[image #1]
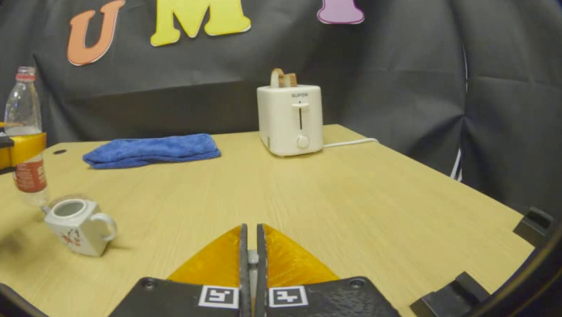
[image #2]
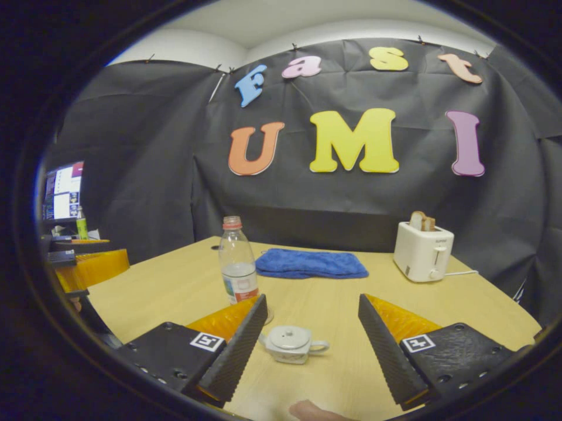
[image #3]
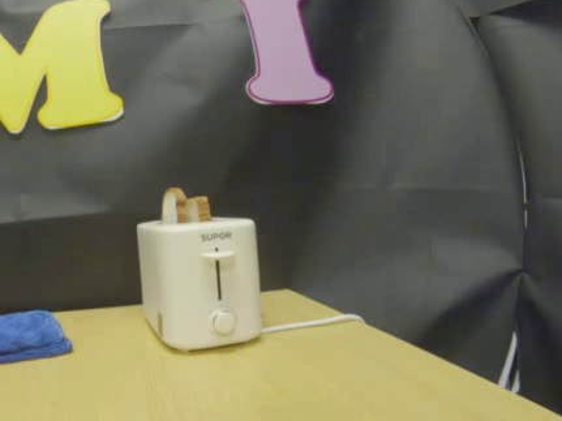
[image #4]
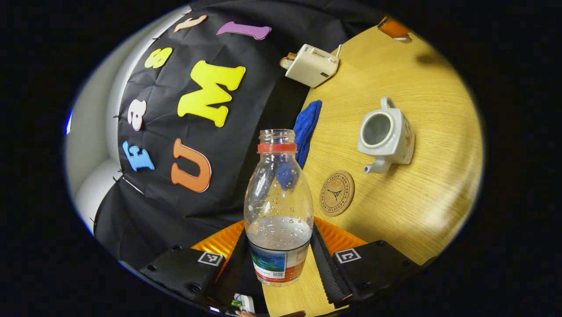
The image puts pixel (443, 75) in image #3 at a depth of 29.6 inches.
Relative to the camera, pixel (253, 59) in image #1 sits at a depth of 24.0 inches.
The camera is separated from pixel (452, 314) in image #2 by 8.3 inches.
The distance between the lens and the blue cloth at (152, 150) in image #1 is 18.5 inches.
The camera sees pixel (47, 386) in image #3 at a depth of 12.9 inches.
